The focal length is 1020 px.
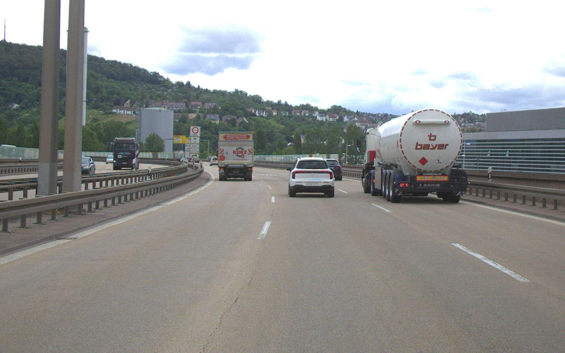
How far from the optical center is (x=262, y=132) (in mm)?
72144

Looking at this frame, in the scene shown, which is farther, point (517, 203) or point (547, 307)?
point (517, 203)

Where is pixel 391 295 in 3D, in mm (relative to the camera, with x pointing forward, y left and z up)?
(11552, -1224, -1333)

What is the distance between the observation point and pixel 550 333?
9.03 m

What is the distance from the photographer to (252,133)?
72.3 metres

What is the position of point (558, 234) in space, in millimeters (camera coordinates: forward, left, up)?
(21514, -5805, -1200)

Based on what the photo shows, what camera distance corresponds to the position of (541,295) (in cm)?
1162

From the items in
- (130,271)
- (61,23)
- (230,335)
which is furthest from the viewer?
(61,23)

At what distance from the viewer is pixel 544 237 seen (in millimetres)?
20615

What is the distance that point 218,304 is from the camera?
10753mm

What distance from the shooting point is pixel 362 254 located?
16509 millimetres

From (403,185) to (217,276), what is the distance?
80.4 feet

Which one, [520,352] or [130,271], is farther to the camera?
[130,271]

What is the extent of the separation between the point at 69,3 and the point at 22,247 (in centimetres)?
1147

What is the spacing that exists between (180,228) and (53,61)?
6708 mm

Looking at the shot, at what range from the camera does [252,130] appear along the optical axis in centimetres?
7238

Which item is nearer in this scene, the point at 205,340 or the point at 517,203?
the point at 205,340

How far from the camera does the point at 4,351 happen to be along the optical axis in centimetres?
816

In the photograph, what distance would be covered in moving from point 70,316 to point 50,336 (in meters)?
1.24

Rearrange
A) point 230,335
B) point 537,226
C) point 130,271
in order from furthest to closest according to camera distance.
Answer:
point 537,226 → point 130,271 → point 230,335

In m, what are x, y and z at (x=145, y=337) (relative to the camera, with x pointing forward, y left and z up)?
(8.76, 1.17, -1.37)

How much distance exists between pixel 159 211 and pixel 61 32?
5970 millimetres

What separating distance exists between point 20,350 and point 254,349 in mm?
1877
